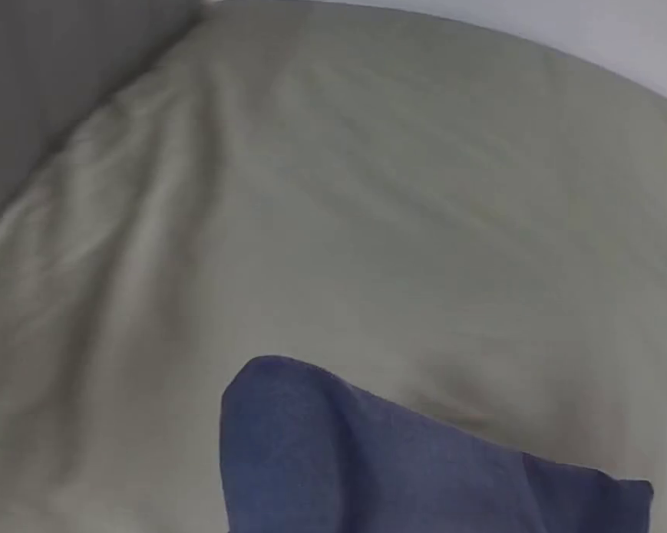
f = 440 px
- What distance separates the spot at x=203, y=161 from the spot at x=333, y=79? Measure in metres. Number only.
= 0.251
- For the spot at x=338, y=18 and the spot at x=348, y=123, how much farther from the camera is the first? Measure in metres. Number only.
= 0.312
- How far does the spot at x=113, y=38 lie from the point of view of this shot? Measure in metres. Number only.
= 0.490
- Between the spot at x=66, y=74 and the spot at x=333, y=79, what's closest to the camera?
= spot at x=66, y=74
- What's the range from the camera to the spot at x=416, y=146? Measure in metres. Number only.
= 0.461
